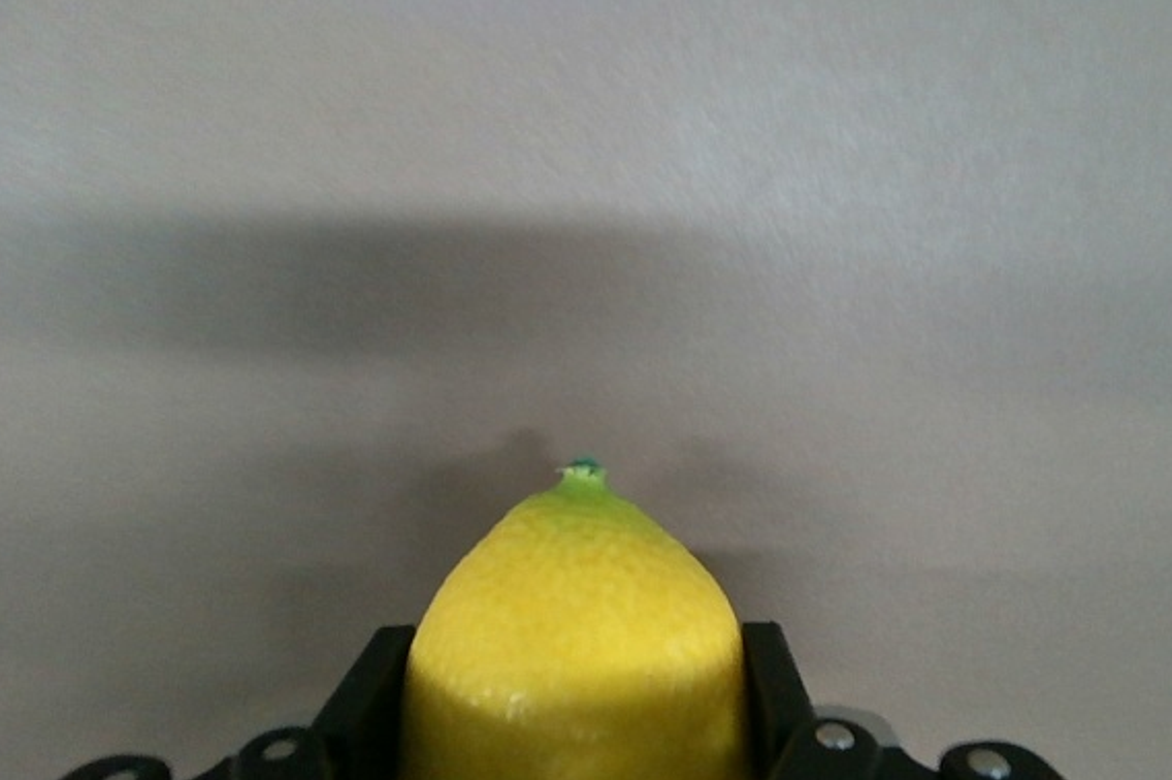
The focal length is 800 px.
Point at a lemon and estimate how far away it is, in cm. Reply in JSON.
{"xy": [574, 710], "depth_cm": 11.4}
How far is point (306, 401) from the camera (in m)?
0.17
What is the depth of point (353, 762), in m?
0.12
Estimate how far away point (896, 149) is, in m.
0.16
